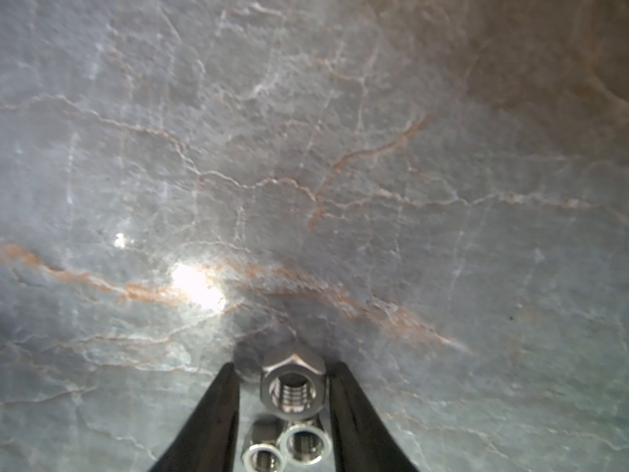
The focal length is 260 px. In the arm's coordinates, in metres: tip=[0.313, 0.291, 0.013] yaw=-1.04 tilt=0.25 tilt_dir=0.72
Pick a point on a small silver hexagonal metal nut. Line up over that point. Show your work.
Small silver hexagonal metal nut: at (292, 390)
Spot straight below the gripper: (282, 381)
Gap right in the image ≈ 0.003 m
Gap up in the image ≈ -0.002 m
Image right, in the arm's axes = (cos(yaw), sin(yaw)) = (cos(-1.04), sin(-1.04)) = (0.506, -0.862)
Image up, in the arm's axes = (-sin(yaw), cos(yaw)) = (0.862, 0.506)
Move = gap right × image right + gap up × image up = 0.003 × (0.506, -0.862) + (-0.002) × (0.862, 0.506) = (0.000, -0.004) m
New position = tip + move = (0.313, 0.291) + (0.000, -0.004) = (0.313, 0.287) m
Length of the move = √(0.000² + (-0.004)²) = 0.004 m
Lined up before the move (within 0.02 m)? 0.004 < 0.02, so yes
